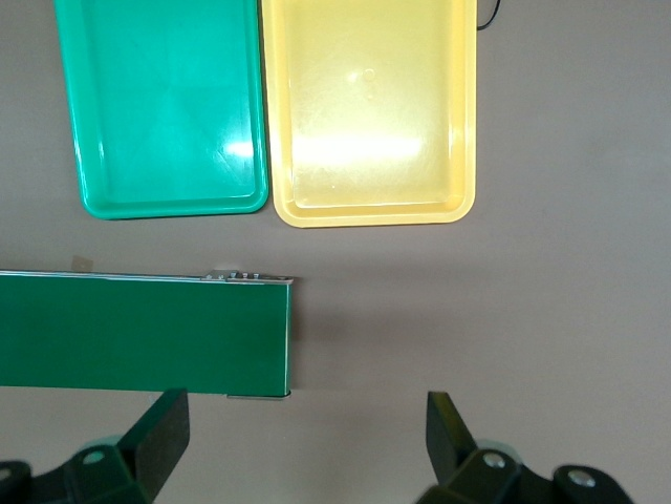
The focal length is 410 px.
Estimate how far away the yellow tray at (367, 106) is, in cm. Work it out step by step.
True size ≈ 26.7 cm
Edges: (268, 114), (476, 114)
Size in the image = 476 - 268 = 208 px
Depth = focal length × true size / size in the image = 410 × 26.7 / 208 = 52.6 cm
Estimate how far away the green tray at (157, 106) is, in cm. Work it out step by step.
True size ≈ 25.3 cm
Edges: (69, 111), (262, 99)
Size in the image = √((262 - 69)² + (111 - 99)²) = 193 px
Depth = focal length × true size / size in the image = 410 × 25.3 / 193 = 53.7 cm
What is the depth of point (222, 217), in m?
0.565
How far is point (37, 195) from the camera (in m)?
0.563
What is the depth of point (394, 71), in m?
0.535
